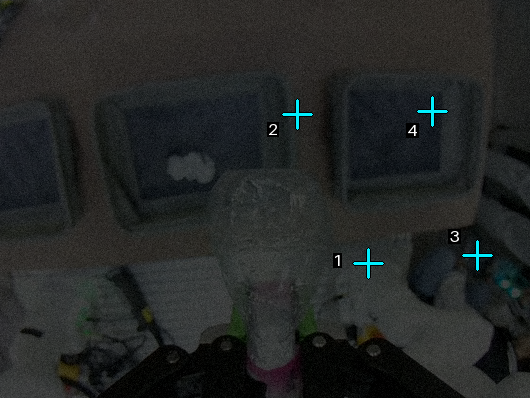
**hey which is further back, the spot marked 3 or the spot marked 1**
The spot marked 3

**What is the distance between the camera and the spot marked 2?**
56.7cm

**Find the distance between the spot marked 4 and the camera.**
59.6cm

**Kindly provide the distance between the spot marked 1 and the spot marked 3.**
159.9cm

